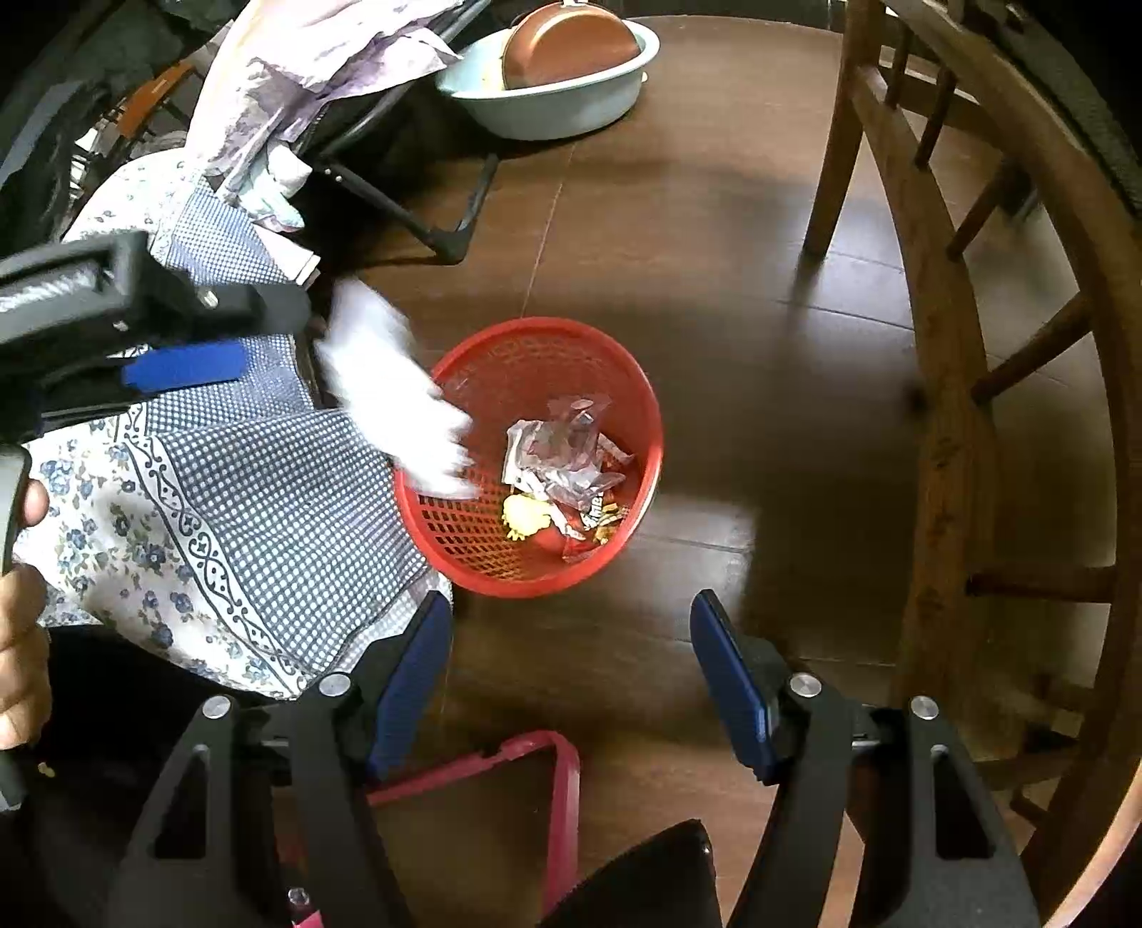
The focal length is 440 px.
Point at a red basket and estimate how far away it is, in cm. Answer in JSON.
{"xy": [501, 375], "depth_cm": 37.8}
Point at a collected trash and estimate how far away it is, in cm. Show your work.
Location: (564, 468)
Edges: (502, 477), (626, 477)
Apparent size = 626 - 502 = 124 px
Actual size ≈ 12.0 cm
Depth = focal length * actual size / apparent size = 440 * 12.0 / 124 = 42.6 cm
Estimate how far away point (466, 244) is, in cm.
59.1
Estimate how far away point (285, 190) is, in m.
0.356
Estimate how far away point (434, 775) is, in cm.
44.1
